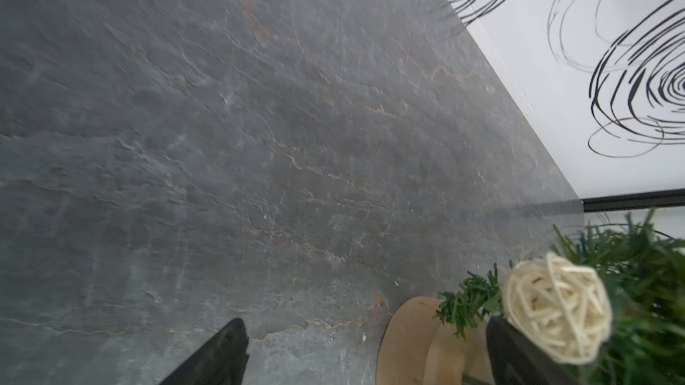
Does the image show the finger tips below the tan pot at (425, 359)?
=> no
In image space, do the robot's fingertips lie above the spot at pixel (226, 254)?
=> no
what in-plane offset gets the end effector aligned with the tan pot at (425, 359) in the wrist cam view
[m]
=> right 0.043, then down 0.104
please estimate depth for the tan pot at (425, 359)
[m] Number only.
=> 0.183
